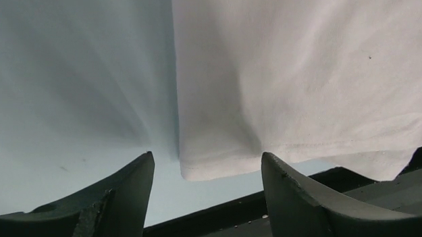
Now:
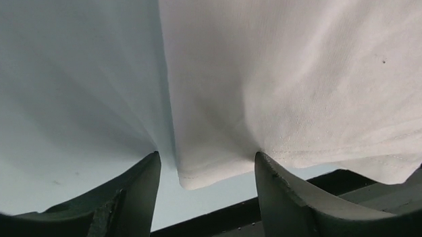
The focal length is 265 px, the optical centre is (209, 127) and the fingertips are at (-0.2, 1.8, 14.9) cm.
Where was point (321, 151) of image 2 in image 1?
[316, 145]
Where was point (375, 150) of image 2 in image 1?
[365, 146]
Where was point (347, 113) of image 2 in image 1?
[338, 106]
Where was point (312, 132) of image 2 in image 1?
[307, 125]
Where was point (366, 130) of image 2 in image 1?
[357, 124]
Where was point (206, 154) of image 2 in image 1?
[206, 145]
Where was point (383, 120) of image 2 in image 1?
[372, 114]
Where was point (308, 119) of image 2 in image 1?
[303, 112]
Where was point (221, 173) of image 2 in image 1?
[220, 169]
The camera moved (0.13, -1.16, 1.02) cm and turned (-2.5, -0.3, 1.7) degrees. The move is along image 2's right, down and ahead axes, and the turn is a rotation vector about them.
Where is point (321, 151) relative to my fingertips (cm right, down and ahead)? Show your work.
Match in image 1: (316, 145)
Lens distortion: small
With the camera's turn undone = (316, 145) rotated by (2.5, 0.3, -1.7) degrees = (318, 130)
Parallax in y = 130 - 151 = -21 px
Pixels from centre = 130 - 127 = 3 px
Depth = (focal length * move down - pixels from centre * move ahead) / parallax = (265 * (-1.16) - 3 * 1.02) / (-21) = (-307.4 - 3.06) / (-21) = -310.46 / (-21) = 14.8 cm
Right of the camera = (x - centre x) * depth / focal length = (321 - 209) * 14.8 / 265 = 6.3 cm
Down from the camera = (y - centre y) * depth / focal length = (151 - 127) * 14.8 / 265 = 1.3 cm
Offset = (right, down, depth) - fingertips = (6.3, 1.3, 14.8) - (-0.2, 1.8, 14.9) = (6.5, -0.5, -0.1) cm
Would closing now pinch that exact spot? no
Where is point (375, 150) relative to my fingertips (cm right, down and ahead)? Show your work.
Match in image 1: (365, 146)
Lens distortion: small
With the camera's turn undone = (365, 146) rotated by (2.5, 0.3, -1.7) degrees = (367, 130)
Parallax in y = 130 - 150 = -20 px
Pixels from centre = 130 - 127 = 3 px
Depth = (focal length * move down - pixels from centre * move ahead) / parallax = (265 * (-1.16) - 3 * 1.02) / (-20) = (-307.4 - 3.06) / (-20) = -310.46 / (-20) = 15.5 cm
Right of the camera = (x - centre x) * depth / focal length = (375 - 209) * 15.5 / 265 = 9.7 cm
Down from the camera = (y - centre y) * depth / focal length = (150 - 127) * 15.5 / 265 = 1.3 cm
Offset = (right, down, depth) - fingertips = (9.7, 1.3, 15.5) - (-0.2, 1.8, 14.9) = (9.9, -0.5, 0.6) cm
Would closing now pinch that exact spot? no
